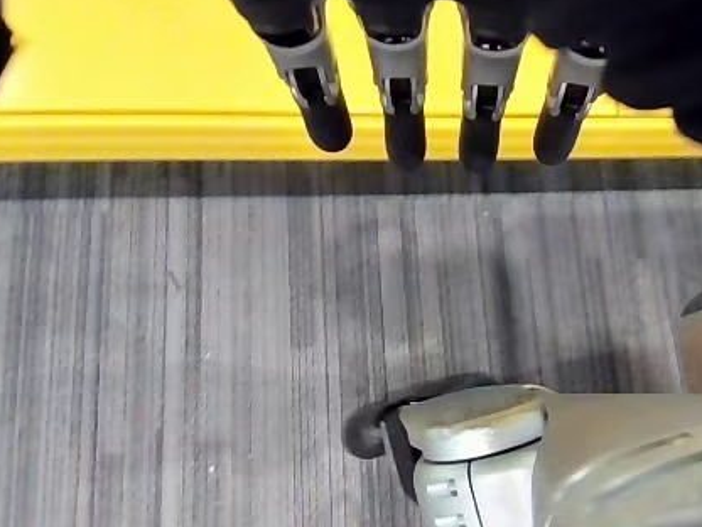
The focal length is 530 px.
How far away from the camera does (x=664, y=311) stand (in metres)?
0.587

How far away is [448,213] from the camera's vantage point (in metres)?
0.641

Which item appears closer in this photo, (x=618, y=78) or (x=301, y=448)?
(x=618, y=78)

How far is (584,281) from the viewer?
608 millimetres

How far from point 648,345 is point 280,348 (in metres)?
0.436

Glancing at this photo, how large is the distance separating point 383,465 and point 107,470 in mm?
295

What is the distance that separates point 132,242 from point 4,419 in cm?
22.8

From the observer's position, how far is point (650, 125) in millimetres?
469

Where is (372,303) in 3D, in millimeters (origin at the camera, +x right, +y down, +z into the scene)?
(26, 47, 630)

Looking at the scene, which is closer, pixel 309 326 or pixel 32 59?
pixel 32 59

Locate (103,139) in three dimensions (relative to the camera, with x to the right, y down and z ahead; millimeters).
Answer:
(-189, -95, 464)

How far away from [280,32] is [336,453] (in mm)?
538

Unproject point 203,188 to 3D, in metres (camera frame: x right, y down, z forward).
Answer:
(-0.167, -0.085, 0.666)

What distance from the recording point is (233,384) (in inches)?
24.21

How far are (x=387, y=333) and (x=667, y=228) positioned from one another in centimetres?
37.4

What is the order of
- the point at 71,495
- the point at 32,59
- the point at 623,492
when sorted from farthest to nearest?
1. the point at 71,495
2. the point at 32,59
3. the point at 623,492

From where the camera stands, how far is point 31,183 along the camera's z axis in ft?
2.208

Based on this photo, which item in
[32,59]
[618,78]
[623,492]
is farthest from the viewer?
[32,59]

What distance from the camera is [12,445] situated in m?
0.608

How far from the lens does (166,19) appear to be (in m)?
0.464

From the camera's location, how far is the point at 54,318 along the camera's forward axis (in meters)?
0.637

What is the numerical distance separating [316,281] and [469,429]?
39.8 cm

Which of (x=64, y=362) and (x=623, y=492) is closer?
(x=623, y=492)
